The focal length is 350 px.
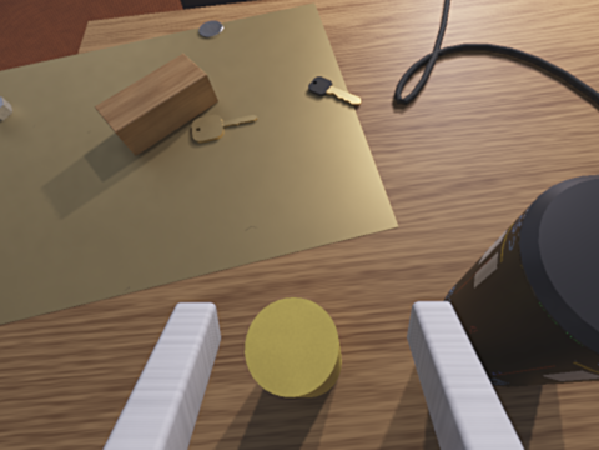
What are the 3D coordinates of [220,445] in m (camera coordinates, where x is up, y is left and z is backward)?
(-0.125, 0.044, -0.204)

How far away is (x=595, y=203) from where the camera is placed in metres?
0.111

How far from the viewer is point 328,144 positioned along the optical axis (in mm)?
287

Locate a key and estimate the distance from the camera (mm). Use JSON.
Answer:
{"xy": [215, 126], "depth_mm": 306}

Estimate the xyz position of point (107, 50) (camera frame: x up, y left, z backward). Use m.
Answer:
(0.176, 0.193, -0.372)

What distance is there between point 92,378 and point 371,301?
0.594 feet

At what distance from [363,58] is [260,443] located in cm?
31.5

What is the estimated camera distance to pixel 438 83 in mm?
302

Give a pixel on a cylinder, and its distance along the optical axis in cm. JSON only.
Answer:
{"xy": [293, 349], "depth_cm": 14.8}

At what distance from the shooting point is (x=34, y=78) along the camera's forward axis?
366 mm

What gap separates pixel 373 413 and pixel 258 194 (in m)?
0.167

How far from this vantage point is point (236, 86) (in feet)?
1.077

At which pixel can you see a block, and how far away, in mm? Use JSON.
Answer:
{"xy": [159, 104], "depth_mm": 287}

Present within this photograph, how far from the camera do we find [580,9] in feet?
1.056

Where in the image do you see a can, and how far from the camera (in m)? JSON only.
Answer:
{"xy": [595, 288], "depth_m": 0.100}

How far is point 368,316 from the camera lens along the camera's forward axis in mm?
224

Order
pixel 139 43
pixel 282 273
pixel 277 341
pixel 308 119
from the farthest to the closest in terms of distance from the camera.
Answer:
pixel 139 43, pixel 308 119, pixel 282 273, pixel 277 341

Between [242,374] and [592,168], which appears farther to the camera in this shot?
[592,168]

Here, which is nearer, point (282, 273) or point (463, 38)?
point (282, 273)

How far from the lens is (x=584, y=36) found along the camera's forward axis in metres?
0.306

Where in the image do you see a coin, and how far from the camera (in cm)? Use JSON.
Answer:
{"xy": [211, 29], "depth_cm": 36.6}

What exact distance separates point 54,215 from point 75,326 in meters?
0.096
